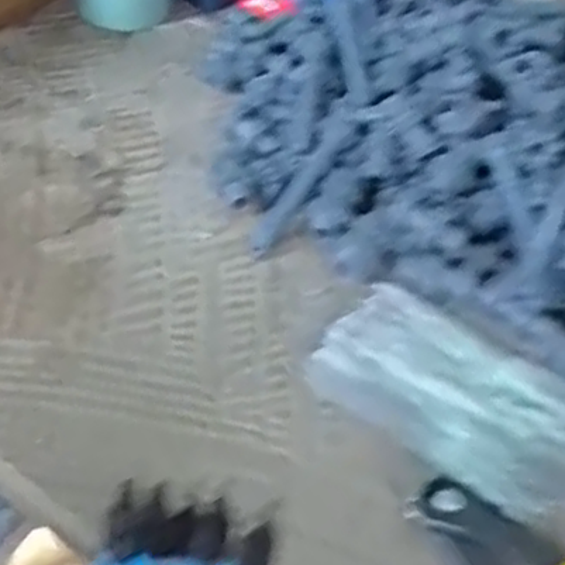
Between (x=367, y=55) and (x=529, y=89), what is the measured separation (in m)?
0.10

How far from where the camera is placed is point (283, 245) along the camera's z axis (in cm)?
49.2

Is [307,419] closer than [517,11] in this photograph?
Yes

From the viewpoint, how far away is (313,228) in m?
0.49

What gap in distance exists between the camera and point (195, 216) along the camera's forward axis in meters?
0.50

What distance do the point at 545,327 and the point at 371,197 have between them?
0.378 ft

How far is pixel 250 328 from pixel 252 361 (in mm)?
20

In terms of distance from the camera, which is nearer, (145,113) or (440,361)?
(440,361)

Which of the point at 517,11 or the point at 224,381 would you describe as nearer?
the point at 224,381

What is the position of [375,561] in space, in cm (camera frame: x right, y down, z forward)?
(3.6, 11.1, 38.3)

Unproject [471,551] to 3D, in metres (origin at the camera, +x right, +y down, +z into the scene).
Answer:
(0.075, 0.108, 0.392)

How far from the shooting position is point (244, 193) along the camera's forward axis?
503mm

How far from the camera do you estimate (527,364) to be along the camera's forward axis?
465 millimetres

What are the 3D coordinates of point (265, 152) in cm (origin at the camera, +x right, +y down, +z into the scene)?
(-1.0, -7.5, 52.0)

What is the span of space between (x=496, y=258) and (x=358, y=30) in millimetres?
188

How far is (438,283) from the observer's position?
479 millimetres

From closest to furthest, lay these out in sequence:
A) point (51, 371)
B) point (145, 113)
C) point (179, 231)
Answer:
point (51, 371), point (179, 231), point (145, 113)

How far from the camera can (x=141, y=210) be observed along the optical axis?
0.51 metres

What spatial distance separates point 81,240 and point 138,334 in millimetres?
71

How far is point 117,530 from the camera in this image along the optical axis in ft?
0.86

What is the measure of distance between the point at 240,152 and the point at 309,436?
0.591ft

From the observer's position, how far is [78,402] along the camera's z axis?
0.41m

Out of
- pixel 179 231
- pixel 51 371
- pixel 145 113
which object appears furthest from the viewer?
pixel 145 113
